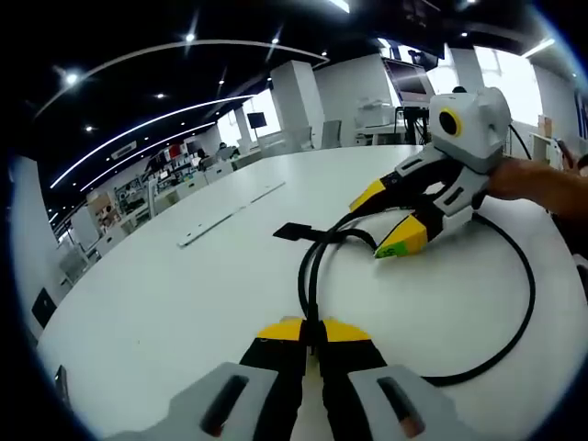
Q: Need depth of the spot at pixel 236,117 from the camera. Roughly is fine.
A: About 555cm.
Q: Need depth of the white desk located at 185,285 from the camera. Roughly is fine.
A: About 20cm.
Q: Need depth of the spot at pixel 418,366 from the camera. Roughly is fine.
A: About 8cm.
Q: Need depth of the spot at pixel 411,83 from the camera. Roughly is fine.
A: About 59cm.
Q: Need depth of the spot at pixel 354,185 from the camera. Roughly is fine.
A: About 35cm.
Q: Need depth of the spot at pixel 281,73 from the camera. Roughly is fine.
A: About 323cm.
